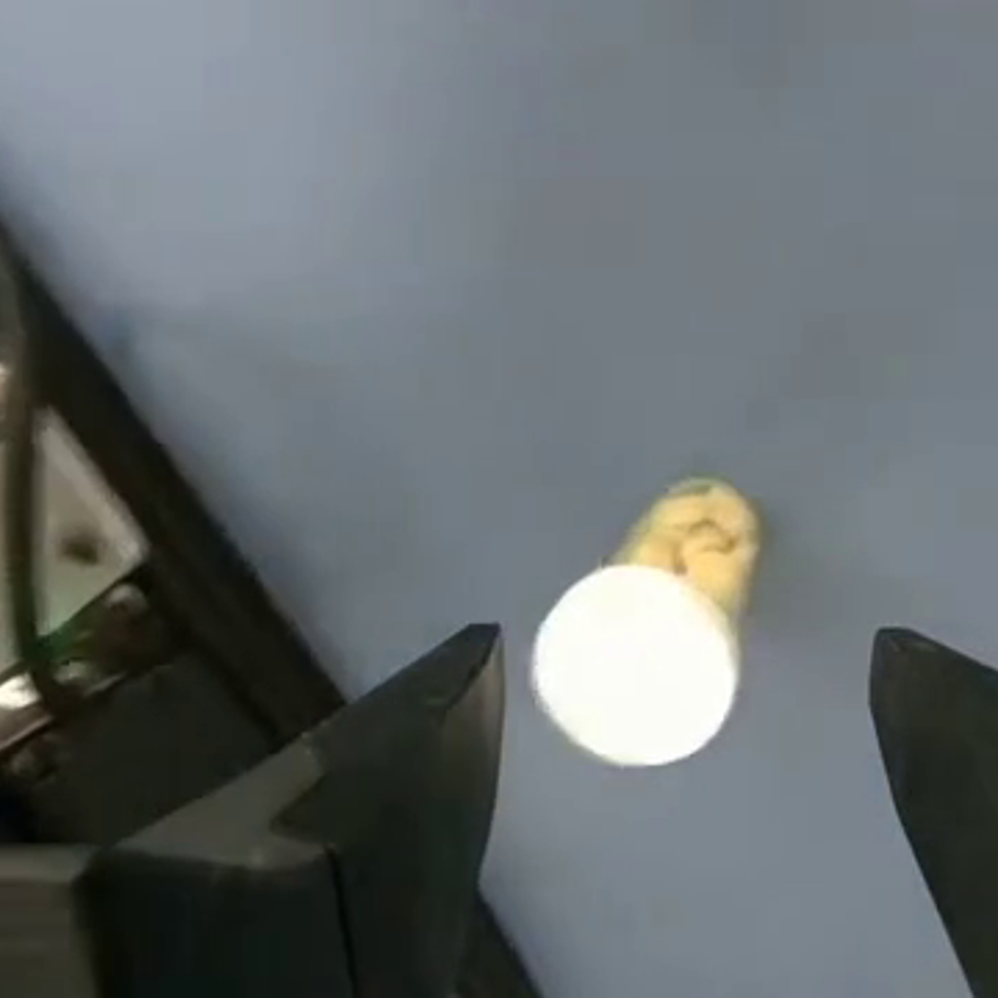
fingertip-to-white cap lateral offset (meters)	0.007 to the left
estimated depth of the white cap (meters)	0.115
